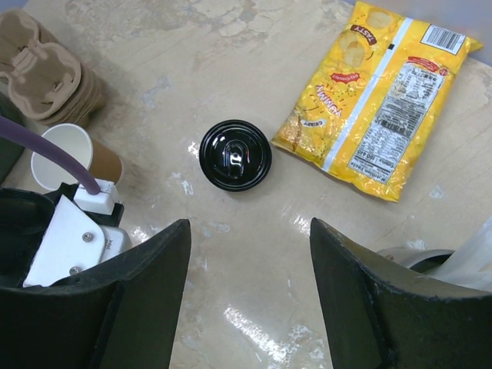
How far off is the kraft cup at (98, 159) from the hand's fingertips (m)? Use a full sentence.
The straight-line distance between the gripper tips and the kraft cup at (98, 159) is 0.310 m.

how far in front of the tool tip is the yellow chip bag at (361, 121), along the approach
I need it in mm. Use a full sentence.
The approach-axis offset between the TCP and the yellow chip bag at (361, 121) is 224 mm.

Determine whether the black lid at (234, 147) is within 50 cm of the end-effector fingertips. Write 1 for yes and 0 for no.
1

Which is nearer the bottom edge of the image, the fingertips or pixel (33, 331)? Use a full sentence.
Pixel (33, 331) is closer to the bottom edge than the fingertips.

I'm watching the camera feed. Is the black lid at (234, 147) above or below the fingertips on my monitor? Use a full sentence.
The black lid at (234, 147) appears above the fingertips in the picture.

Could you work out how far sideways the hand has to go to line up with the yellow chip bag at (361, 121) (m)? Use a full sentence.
The sideways correction needed to align the end effector with the yellow chip bag at (361, 121) is 0.138 m to the right.

